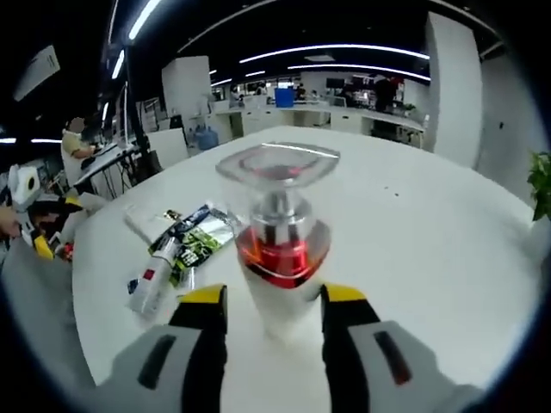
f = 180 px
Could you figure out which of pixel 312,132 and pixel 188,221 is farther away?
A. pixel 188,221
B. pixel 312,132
B
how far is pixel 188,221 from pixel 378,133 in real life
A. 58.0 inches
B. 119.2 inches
B
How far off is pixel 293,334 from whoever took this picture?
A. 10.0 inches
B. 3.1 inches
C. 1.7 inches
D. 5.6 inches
D
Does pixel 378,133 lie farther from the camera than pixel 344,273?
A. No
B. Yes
B
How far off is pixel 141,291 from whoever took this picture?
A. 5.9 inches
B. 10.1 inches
A
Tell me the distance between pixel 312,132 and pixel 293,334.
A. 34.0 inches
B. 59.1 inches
A
